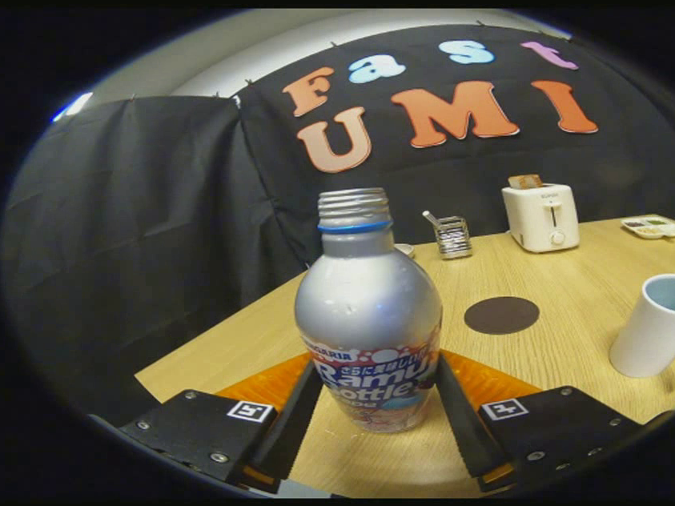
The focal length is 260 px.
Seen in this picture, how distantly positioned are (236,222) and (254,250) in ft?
0.542

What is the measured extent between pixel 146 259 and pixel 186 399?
40.50 inches

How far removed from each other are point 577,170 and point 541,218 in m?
0.427

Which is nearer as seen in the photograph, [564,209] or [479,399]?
[479,399]

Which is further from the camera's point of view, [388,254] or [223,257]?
[223,257]

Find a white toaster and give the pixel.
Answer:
[541, 217]

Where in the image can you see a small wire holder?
(453, 236)

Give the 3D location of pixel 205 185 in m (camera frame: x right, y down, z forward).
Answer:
(-0.594, -0.346, 1.029)

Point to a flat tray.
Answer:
(651, 226)

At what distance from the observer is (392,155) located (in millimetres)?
872

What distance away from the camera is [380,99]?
80.7cm

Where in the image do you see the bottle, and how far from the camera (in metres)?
(369, 310), 0.093 metres

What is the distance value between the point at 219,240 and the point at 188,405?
3.636 feet

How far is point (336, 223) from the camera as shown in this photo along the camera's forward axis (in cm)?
9.9

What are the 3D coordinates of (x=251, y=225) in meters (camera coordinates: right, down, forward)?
(-0.392, -0.146, 1.149)

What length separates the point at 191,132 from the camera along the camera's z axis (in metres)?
0.976

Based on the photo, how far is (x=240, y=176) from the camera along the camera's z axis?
1138 mm

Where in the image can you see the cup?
(662, 326)

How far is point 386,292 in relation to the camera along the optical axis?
0.095 metres

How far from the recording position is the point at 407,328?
0.306ft

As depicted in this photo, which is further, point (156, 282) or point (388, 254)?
point (156, 282)

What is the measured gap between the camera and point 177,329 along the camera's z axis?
0.887m

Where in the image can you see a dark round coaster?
(501,315)
